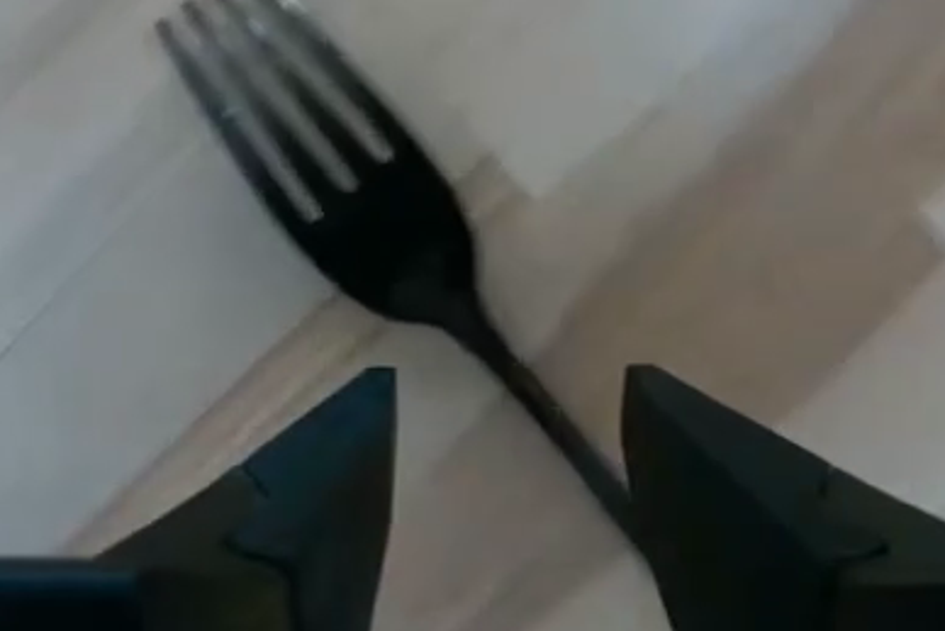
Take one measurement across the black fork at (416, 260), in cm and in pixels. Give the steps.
Actual size: about 1.9 cm
Endpoints: (363, 306), (465, 219)
Size in pixels = sqrt((465 - 363)^2 + (306 - 219)^2) = 134 px
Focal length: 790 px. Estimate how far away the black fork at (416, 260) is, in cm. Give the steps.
Depth = focal length * actual size / size in pixels = 790 * 1.9 / 134 = 11.2 cm
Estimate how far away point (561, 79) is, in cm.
12.1
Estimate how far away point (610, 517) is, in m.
0.13
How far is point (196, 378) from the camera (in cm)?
12.4
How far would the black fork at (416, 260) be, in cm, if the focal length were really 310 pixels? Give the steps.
Depth = focal length * actual size / size in pixels = 310 * 1.9 / 134 = 4.4 cm
